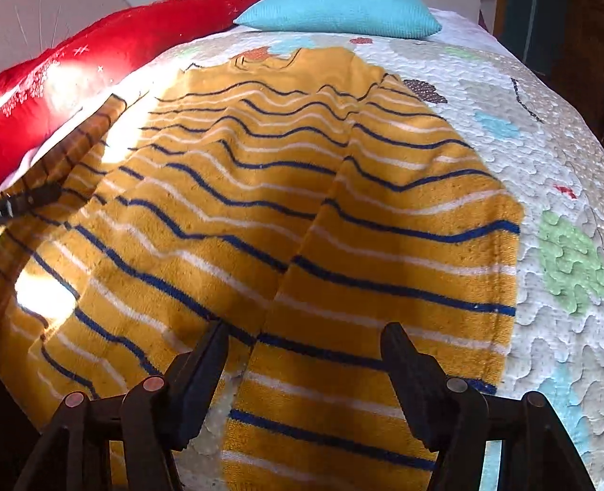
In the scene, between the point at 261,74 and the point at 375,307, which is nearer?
the point at 375,307

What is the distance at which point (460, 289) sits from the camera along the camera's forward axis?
5.98 inches

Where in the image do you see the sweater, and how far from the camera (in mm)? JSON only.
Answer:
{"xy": [233, 188], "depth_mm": 210}

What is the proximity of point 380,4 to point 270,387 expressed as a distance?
0.637 m

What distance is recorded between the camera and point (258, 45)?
15.49 inches

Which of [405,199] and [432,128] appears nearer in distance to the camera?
[405,199]

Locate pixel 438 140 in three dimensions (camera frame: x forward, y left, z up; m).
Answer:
(0.212, -0.113, 0.088)

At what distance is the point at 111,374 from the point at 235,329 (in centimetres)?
8.5

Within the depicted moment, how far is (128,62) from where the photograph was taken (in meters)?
0.485

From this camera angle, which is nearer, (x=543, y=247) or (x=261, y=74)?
(x=543, y=247)

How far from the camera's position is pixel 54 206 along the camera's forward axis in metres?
0.234

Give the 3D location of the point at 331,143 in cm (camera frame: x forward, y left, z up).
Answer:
(22.6, -2.4, 8.3)

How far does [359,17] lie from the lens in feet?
1.346

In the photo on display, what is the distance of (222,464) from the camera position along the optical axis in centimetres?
11.5

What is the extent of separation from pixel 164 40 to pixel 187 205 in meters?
0.680

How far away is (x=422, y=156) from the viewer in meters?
0.207

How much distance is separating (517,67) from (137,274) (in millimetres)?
557

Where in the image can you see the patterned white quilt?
[570,207]

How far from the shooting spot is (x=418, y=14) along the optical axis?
1.296ft
